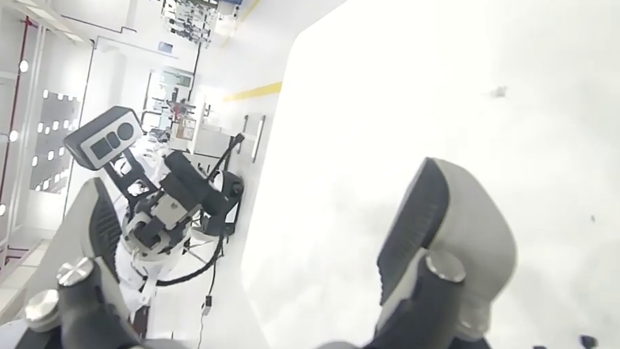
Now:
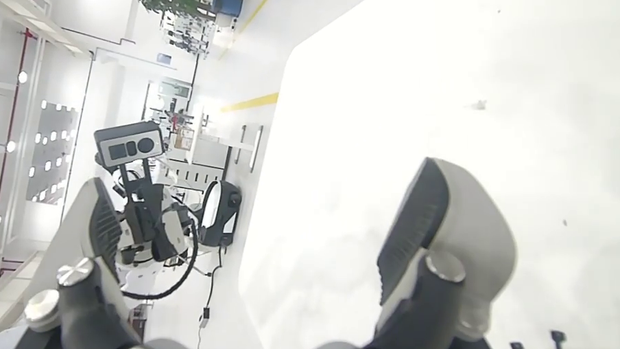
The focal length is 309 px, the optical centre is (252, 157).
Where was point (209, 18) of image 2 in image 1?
[211, 5]
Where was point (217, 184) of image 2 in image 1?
[219, 174]
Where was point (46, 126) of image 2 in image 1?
[48, 115]
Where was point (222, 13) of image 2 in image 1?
[224, 0]
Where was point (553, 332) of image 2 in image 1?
[582, 337]
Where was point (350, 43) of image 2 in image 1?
[359, 30]
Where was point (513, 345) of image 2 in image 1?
out of view
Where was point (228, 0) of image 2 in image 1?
out of view
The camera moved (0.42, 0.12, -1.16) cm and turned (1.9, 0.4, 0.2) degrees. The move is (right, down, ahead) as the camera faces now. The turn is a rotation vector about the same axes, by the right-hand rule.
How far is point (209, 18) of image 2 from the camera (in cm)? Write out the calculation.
Same point in image 1: (211, 5)
Lens distortion: small
Without the rotation = (211, 5) rotated by (-1.9, -0.4, -0.2) degrees = (209, 18)
Shift in x = 209 - 209 = 0 px, too small to triangulate
Estimated depth ≈ 531.8 cm
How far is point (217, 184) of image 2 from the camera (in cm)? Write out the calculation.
Same point in image 1: (219, 174)
Lens distortion: small
Without the rotation = (219, 174) rotated by (-1.9, -0.4, -0.2) degrees = (217, 184)
Shift in x = 217 - 217 = 0 px, too small to triangulate
Estimated depth ≈ 325.4 cm
